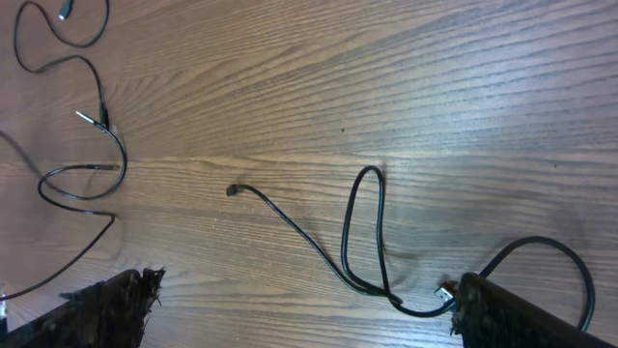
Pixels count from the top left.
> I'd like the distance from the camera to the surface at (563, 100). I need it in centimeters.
About 24.1 centimeters from the camera.
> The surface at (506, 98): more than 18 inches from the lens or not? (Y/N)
N.
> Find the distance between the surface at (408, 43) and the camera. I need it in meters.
About 0.289 meters from the camera.
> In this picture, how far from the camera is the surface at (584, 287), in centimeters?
Close to 24.3 centimeters.
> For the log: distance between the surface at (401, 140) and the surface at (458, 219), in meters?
I'd say 0.088 meters.
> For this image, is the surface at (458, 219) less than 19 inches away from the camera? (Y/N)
Y.
